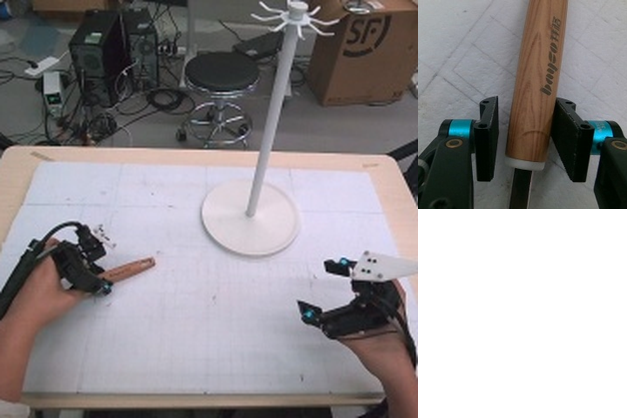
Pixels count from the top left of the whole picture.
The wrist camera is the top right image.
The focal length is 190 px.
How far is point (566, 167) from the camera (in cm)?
7.7
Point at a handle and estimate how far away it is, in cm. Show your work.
Location: (536, 83)
Edge pixels: (516, 77), (558, 84)
Apparent size = √((558 - 516)² + (84 - 77)²) = 43 px
Actual size ≈ 2.0 cm
Distance from the camera = focal length · actual size / apparent size = 190 · 2.0 / 43 = 8.8 cm
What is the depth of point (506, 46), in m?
0.110
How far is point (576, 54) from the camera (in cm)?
11.0
